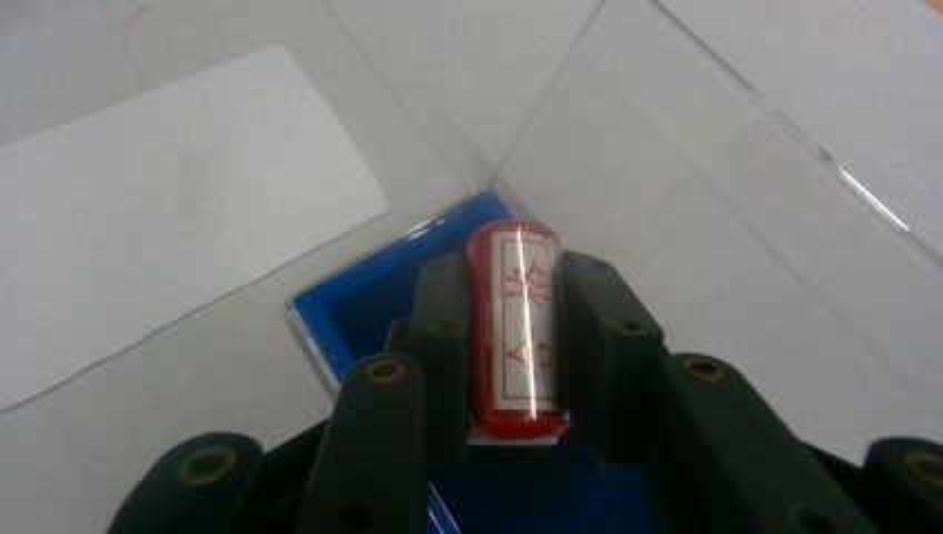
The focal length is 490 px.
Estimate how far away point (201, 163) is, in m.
0.197
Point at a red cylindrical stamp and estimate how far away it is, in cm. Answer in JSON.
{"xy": [514, 363], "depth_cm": 9.0}
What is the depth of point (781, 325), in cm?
19.0
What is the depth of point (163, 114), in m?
0.205
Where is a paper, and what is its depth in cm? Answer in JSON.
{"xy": [185, 190], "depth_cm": 19.1}
